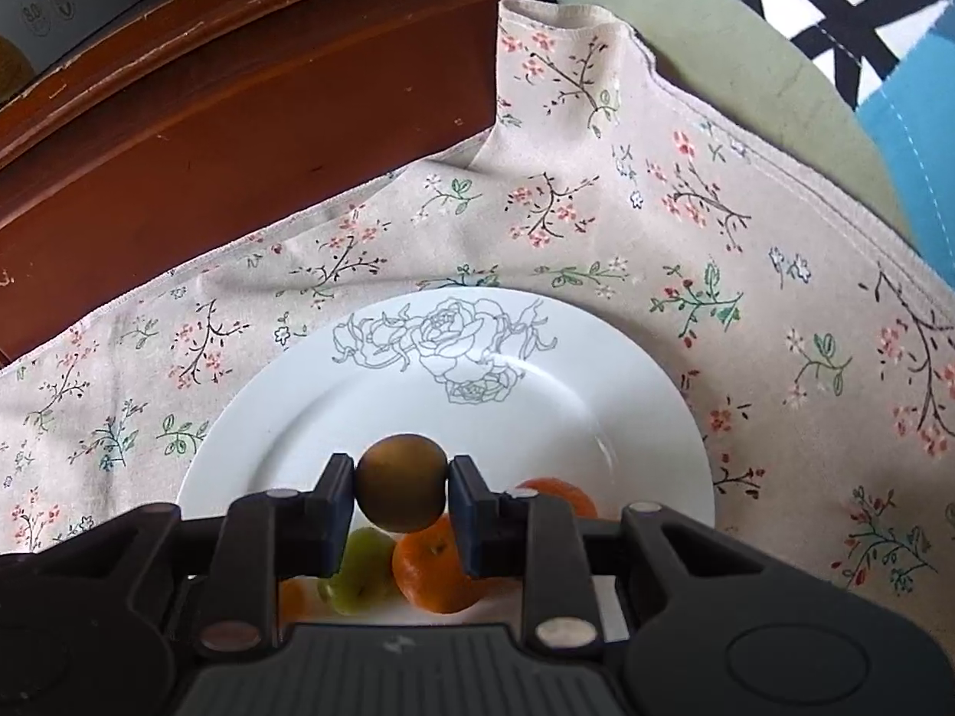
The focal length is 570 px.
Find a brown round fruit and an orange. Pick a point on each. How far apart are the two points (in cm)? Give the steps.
Brown round fruit: at (402, 481), depth: about 13.3 cm
Orange: at (436, 573), depth: about 15.9 cm
Offset in the image plane: about 3.8 cm
Depth offset = 15.9 - 13.3 = 2.6 cm
Distance = sqrt(offset in the image plane^2 + depth offset^2) = sqrt(3.8^2 + 2.6^2) = 4.6 cm
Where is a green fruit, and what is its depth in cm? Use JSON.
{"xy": [362, 566], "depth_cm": 17.2}
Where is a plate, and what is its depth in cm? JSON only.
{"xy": [558, 378], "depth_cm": 21.2}
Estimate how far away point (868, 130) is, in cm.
10.0
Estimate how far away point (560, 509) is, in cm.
9.1
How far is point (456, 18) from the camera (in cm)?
27.2
